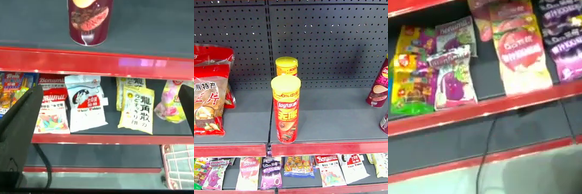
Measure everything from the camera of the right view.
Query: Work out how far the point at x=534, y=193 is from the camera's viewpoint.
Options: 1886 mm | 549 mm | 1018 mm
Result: 1018 mm
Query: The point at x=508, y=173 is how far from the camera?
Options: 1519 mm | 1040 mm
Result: 1040 mm
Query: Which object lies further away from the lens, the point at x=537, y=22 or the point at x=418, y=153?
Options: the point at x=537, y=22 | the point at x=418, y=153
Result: the point at x=418, y=153
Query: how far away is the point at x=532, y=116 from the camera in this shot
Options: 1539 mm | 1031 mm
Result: 1031 mm
